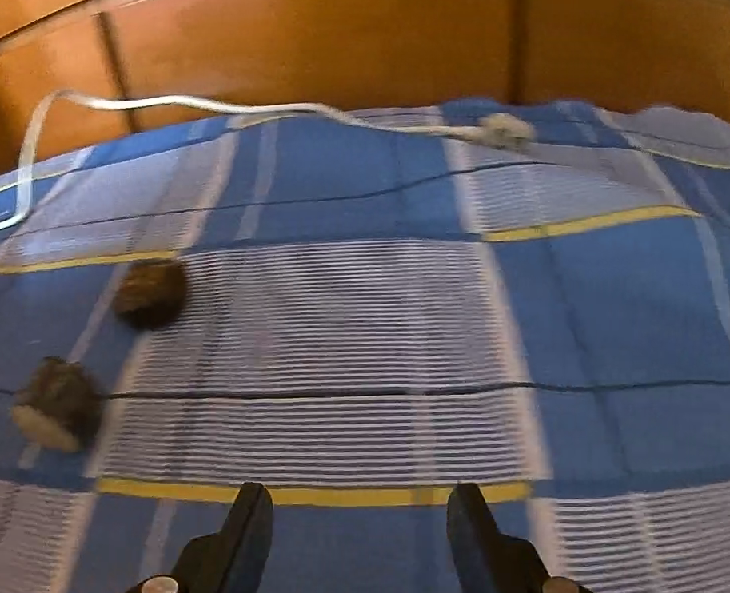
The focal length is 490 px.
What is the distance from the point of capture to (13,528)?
0.147m

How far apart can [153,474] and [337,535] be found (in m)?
0.077

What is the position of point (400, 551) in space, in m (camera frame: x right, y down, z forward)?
(0.012, 0.082, 0.143)

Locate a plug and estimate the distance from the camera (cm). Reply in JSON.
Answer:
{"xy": [501, 129], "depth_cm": 34.1}

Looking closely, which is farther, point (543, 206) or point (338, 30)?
point (338, 30)

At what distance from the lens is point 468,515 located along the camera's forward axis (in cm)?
9.4

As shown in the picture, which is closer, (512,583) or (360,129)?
(512,583)

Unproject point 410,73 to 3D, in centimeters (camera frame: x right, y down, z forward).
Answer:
(4.3, -21.6, 43.7)

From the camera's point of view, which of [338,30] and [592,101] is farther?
[592,101]

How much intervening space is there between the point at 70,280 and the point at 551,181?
302mm

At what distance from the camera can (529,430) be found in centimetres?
17.6

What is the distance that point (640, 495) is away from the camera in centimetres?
14.9

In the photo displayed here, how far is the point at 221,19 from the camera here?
1.310 feet

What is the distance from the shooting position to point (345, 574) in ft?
0.452

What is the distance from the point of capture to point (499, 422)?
0.180m

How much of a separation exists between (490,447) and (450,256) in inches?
4.67

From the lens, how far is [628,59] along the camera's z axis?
16.02 inches

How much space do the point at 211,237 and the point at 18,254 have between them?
0.549 ft
